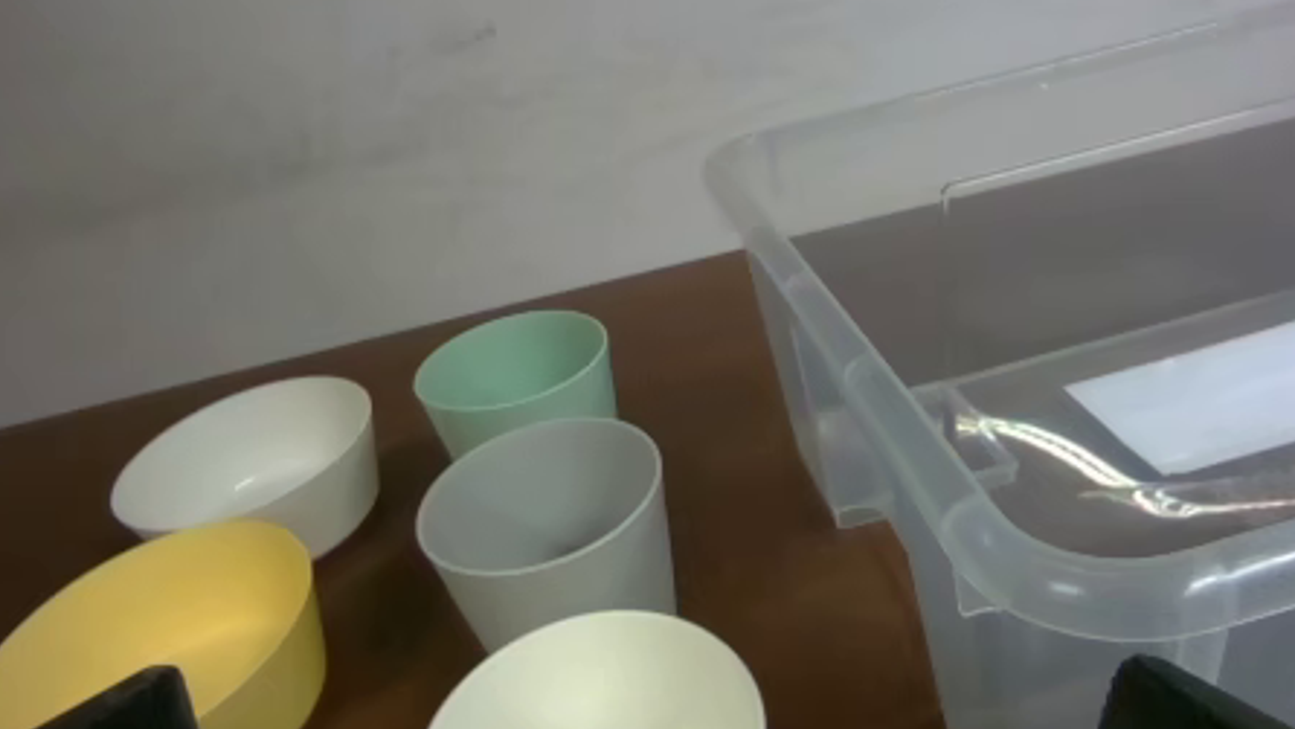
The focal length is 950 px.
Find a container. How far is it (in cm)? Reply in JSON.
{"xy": [198, 605], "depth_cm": 38.4}
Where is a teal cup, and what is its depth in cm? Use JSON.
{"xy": [521, 373], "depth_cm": 40.0}
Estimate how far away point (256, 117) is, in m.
0.56
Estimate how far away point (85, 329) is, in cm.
60.8
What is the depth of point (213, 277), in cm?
60.2
